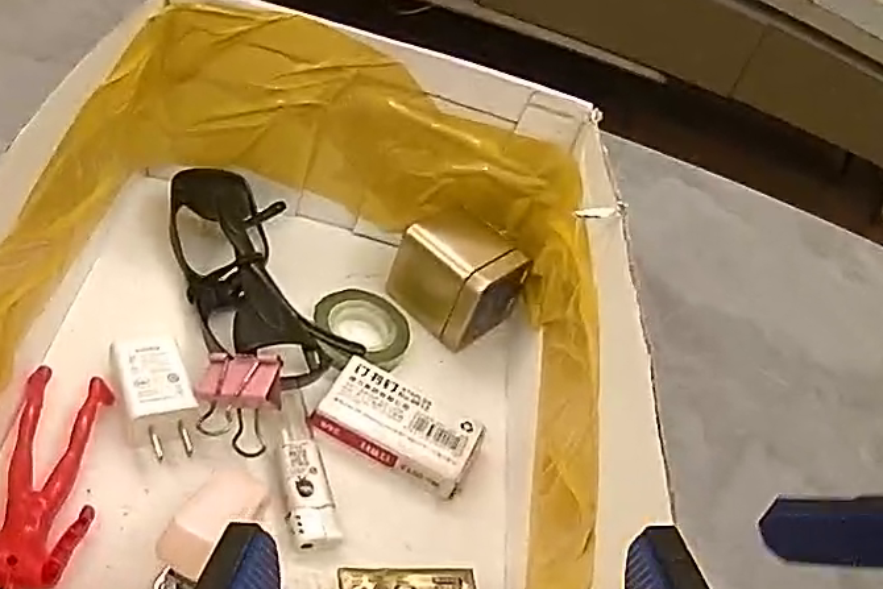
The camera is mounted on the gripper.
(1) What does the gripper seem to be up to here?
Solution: It seems to be reaching into an open box of assorted small items, perhaps to pick one up.
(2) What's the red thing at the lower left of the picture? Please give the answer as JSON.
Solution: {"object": "red humanoid figure"}
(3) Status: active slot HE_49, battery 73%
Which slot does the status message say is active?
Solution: Slot HE_49
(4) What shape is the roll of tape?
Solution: The roll of tape is ring-shaped, with a round hole in the middle.
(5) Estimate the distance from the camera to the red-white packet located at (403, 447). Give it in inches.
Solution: 13.5 inches.
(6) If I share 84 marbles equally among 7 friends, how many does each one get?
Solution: Each friend gets 12 marbles.
